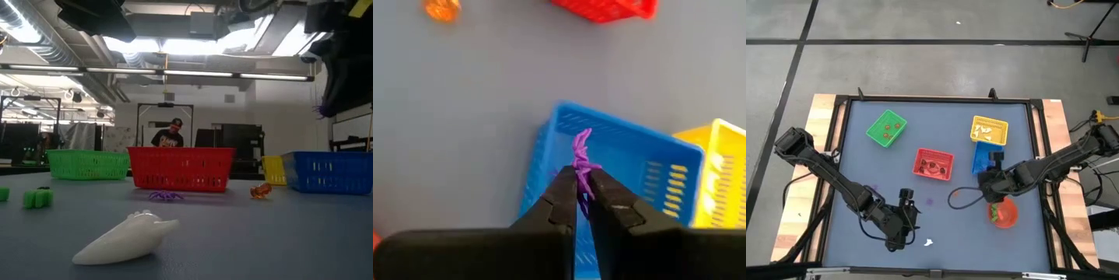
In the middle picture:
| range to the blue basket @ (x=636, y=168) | 263 mm |
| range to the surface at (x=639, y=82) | 266 mm |
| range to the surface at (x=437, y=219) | 181 mm |
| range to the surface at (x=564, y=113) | 174 mm |
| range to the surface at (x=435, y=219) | 181 mm |
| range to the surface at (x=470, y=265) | 35 mm |
